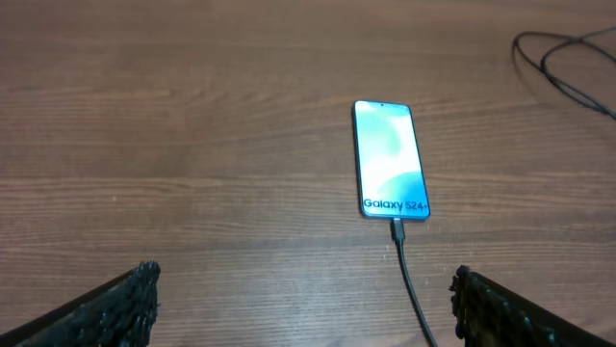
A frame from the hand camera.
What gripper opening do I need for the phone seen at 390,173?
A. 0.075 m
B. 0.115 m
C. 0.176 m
A
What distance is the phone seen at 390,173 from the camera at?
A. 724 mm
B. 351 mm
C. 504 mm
B
